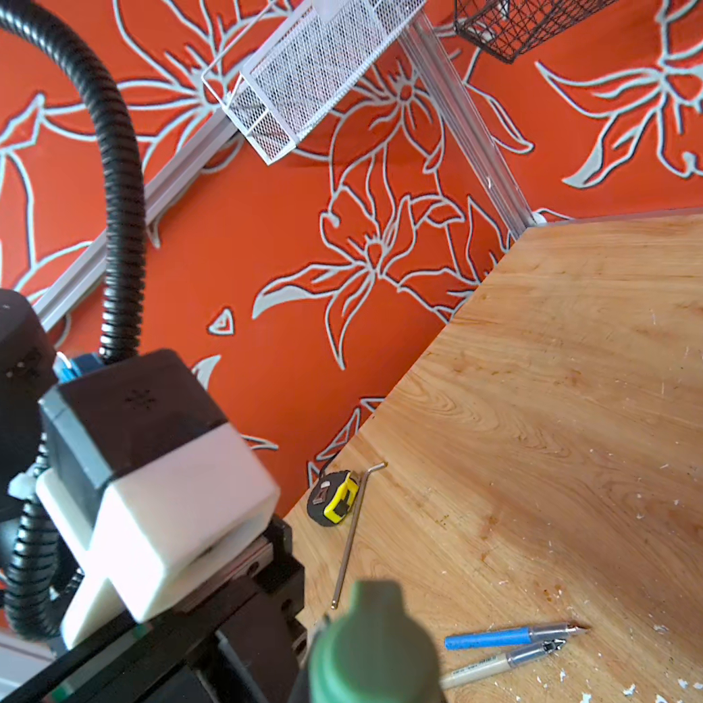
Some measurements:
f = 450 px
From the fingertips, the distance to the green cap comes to 0.035 m.
